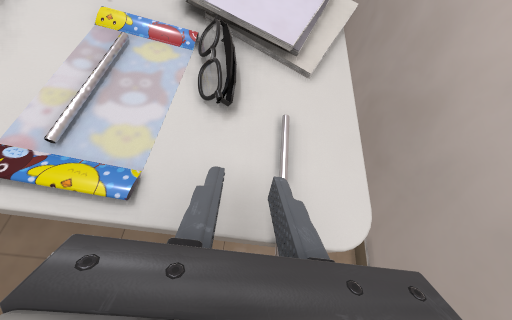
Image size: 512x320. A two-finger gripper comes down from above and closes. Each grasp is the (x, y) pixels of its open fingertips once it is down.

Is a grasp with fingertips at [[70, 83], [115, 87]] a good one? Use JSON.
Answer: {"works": true}

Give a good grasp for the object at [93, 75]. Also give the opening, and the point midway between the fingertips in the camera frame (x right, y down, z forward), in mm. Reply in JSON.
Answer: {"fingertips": [[81, 78], [109, 85]], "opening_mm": 31, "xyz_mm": [-183, -89, 234]}

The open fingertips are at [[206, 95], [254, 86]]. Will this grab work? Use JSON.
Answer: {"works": false, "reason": "off_balance"}

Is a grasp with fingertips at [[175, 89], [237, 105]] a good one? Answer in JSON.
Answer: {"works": false, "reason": "slips"}

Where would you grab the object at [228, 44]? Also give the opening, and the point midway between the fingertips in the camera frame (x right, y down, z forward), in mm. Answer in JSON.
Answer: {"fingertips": [[192, 63], [243, 67]], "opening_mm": 67, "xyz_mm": [-50, -126, 273]}

